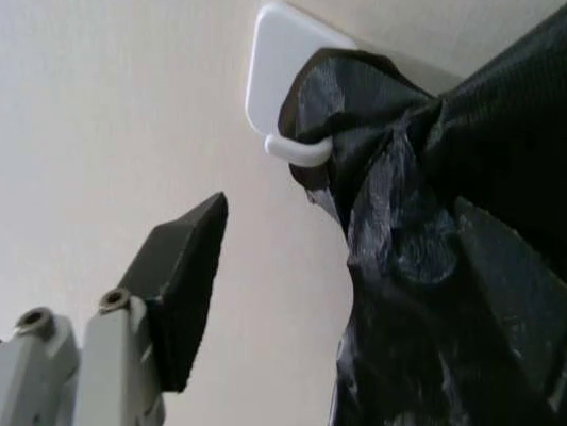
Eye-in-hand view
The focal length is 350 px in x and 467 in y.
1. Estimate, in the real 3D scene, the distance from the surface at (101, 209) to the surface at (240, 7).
About 18.7 cm.
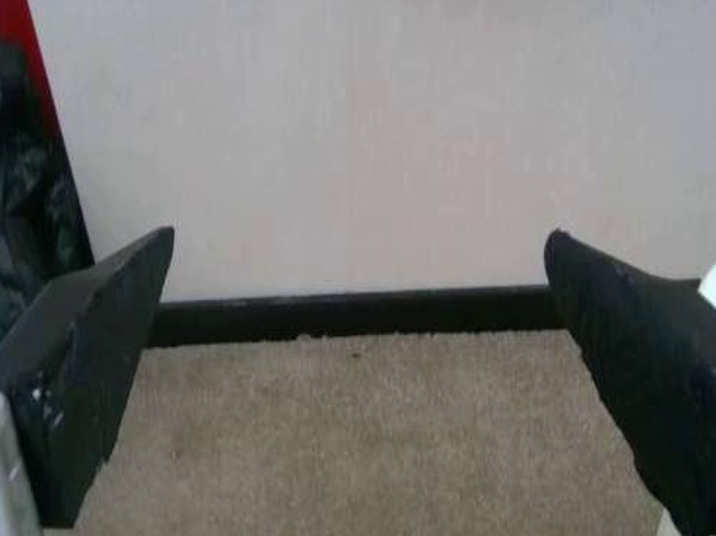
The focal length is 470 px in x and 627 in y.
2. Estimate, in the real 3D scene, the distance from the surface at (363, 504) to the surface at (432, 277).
About 23.6 cm.
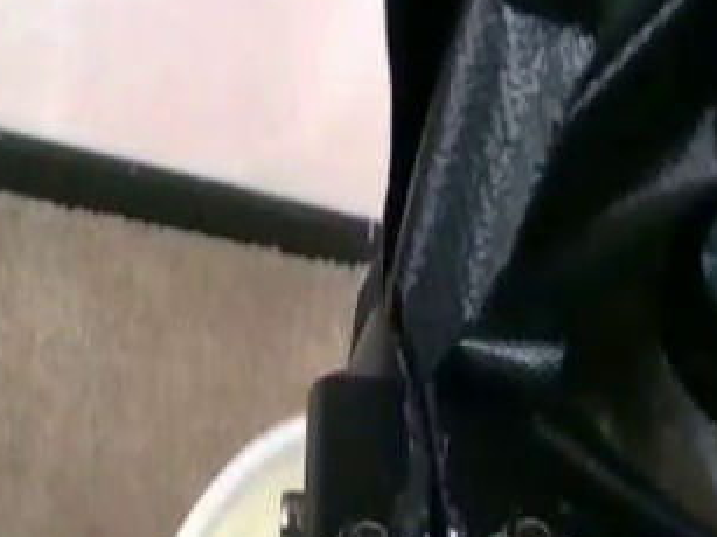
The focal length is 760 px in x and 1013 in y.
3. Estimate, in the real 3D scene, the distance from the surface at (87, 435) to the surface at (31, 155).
About 17.6 cm.
